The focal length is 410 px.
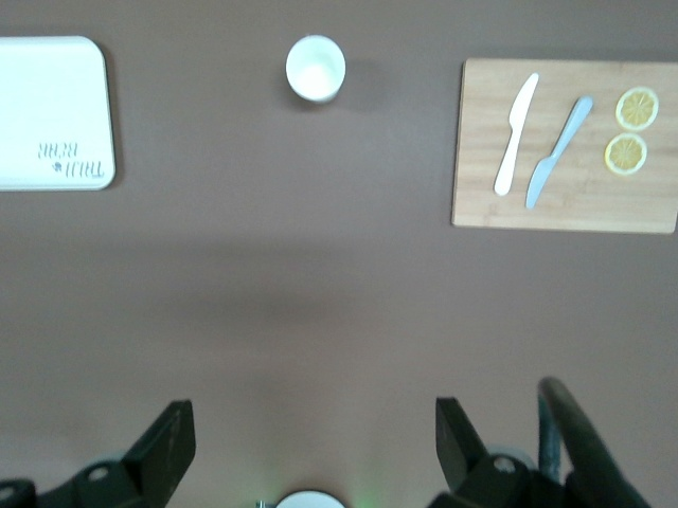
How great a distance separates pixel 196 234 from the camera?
653 mm

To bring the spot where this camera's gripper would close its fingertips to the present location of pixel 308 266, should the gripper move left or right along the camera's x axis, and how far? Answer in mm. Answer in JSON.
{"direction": "left", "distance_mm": 41}

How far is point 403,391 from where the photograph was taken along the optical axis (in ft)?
2.253

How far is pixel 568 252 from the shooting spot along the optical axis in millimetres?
635

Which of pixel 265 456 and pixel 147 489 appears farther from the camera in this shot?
pixel 265 456

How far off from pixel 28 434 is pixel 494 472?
35.75 inches

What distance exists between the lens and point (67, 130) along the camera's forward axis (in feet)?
2.062

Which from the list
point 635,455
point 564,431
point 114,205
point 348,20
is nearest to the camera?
point 564,431

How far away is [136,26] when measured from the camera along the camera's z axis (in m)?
0.601

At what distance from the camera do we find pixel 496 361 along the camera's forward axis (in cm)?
67.2

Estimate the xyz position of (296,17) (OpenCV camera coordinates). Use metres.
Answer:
(-0.066, -0.347, 0.592)

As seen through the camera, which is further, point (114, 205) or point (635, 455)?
point (635, 455)

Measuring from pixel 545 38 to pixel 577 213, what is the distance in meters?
0.259

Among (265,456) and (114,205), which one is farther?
(265,456)

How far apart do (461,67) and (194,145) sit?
1.366 ft

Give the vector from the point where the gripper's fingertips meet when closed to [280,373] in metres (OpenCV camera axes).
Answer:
(-0.092, 0.138, 0.525)

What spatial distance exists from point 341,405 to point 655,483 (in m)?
0.554

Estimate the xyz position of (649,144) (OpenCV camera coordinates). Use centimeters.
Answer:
(45.2, -16.3, 59.5)

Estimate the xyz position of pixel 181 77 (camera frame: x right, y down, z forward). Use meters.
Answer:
(-0.240, -0.268, 0.612)

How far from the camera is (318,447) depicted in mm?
711

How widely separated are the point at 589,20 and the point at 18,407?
1.114m

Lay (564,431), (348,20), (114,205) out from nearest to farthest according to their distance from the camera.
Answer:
(564,431) < (348,20) < (114,205)

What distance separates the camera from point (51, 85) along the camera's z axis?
24.31 inches

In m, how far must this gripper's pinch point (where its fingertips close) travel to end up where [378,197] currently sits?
0.496

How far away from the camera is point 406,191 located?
0.629m

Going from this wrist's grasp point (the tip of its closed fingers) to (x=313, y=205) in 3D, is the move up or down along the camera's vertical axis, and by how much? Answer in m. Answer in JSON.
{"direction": "up", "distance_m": 0.137}

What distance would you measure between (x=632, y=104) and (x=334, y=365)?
59.9cm
